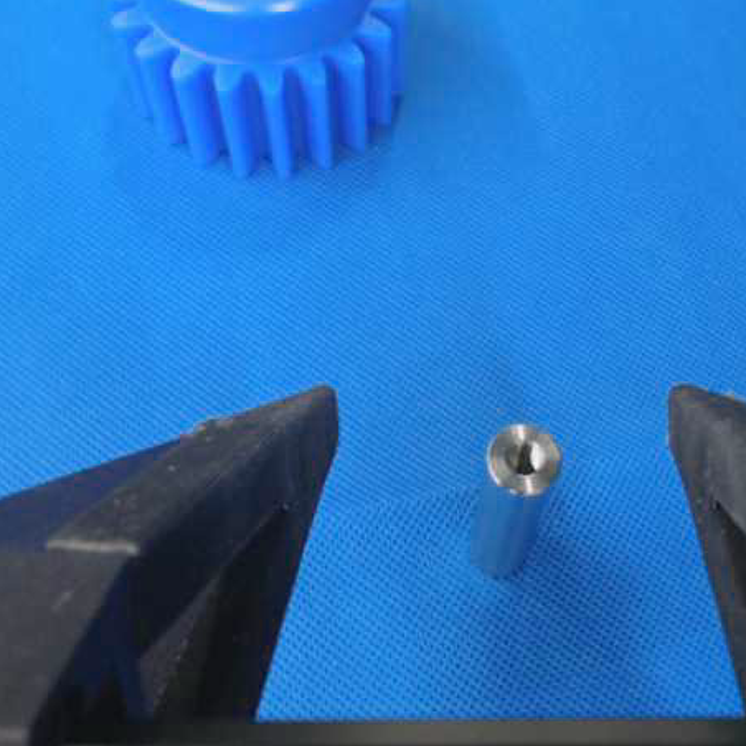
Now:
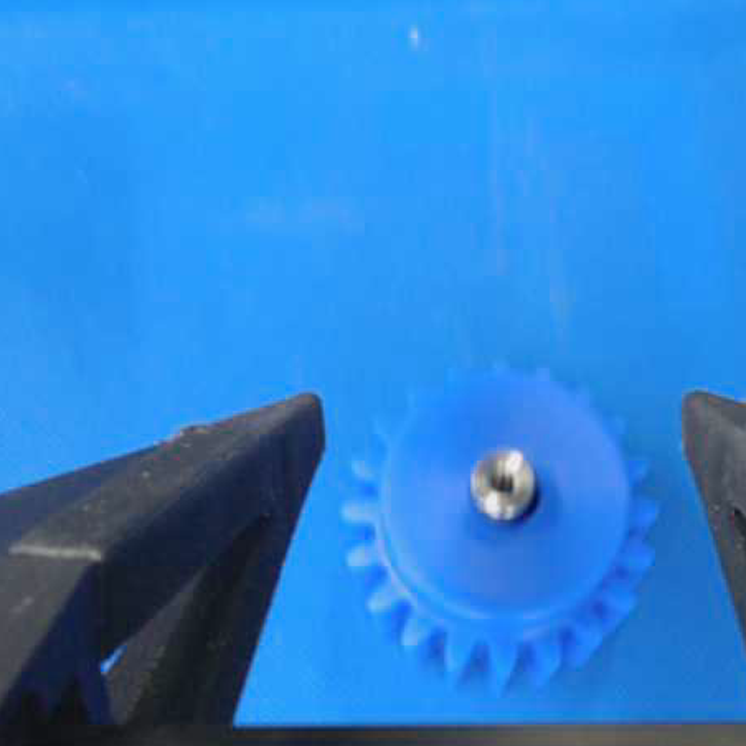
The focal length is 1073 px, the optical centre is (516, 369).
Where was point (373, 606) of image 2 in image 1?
[146, 54]
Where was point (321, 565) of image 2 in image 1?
[112, 97]
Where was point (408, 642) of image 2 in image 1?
[180, 81]
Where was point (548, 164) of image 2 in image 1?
out of view
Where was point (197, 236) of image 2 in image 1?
out of view
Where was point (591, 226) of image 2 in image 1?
out of view
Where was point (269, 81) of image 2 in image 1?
out of view
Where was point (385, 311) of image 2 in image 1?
out of view
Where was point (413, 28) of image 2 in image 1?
out of view
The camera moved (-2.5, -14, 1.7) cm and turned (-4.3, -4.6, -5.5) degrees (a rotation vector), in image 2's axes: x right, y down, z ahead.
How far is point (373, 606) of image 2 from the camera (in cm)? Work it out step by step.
Same point in image 1: (146, 54)
Lens distortion: small
With the camera's turn undone = (146, 54) rotated by (4.3, 4.6, 5.5) degrees = (267, -57)
Shift in y = -57 - 606 = -663 px
Pixels from centre = -57 - 369 = -426 px
Depth = (focal length · move down - pixels from centre · move ahead) / shift = (1073 · (-14) - (-426) · 1.7) / (-663) = (-15022 - (-724.2)) / (-663) = -14297.8 / (-663) = 21.6 cm
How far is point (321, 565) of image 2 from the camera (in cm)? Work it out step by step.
Same point in image 1: (112, 97)
Lens distortion: small
With the camera's turn undone = (112, 97) rotated by (4.3, 4.6, 5.5) degrees = (231, -16)
Shift in y = -16 - 565 = -581 px
Pixels from centre = -16 - 369 = -385 px
Depth = (focal length · move down - pixels from centre · move ahead) / shift = (1073 · (-14) - (-385) · 1.7) / (-581) = (-15022 - (-654.5)) / (-581) = -14367.5 / (-581) = 24.7 cm
